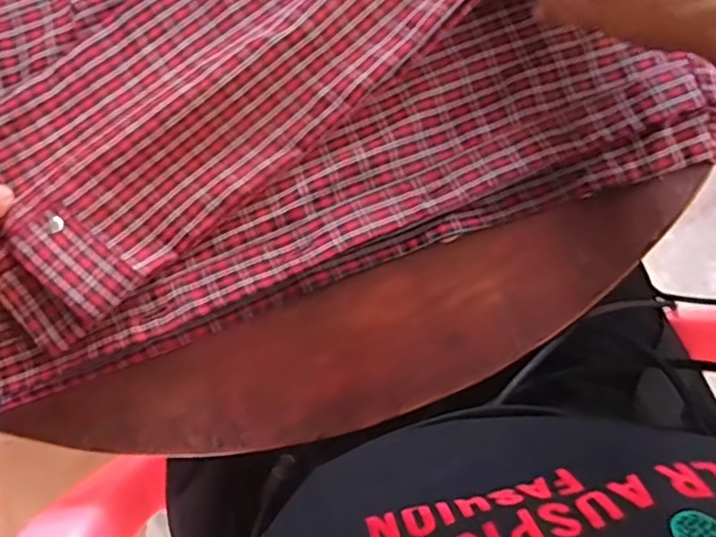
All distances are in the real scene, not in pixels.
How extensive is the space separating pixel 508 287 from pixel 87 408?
0.884 ft

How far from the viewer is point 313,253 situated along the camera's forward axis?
0.397m

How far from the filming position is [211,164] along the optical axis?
40.4cm

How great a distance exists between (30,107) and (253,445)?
0.251m

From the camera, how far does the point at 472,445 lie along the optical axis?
35.4 cm

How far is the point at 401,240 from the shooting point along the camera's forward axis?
0.404m

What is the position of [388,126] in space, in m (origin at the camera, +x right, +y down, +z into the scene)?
(0.017, -0.090, 0.416)

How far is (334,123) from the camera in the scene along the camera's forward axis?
0.411m

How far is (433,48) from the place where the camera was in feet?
1.381

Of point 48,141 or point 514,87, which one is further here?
point 514,87

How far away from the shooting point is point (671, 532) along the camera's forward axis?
225mm

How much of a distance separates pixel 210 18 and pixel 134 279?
179 millimetres

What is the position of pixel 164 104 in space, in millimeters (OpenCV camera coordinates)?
(-121, -101, 388)

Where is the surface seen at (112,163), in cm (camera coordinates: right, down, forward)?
(-15.1, -6.4, 38.2)

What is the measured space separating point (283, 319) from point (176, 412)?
0.086 metres

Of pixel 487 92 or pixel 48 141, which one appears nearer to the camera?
pixel 48 141

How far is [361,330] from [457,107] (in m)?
0.157

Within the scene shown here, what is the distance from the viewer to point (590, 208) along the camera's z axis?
0.420m

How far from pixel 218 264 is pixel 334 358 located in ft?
0.307

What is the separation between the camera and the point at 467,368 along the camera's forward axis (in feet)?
1.325
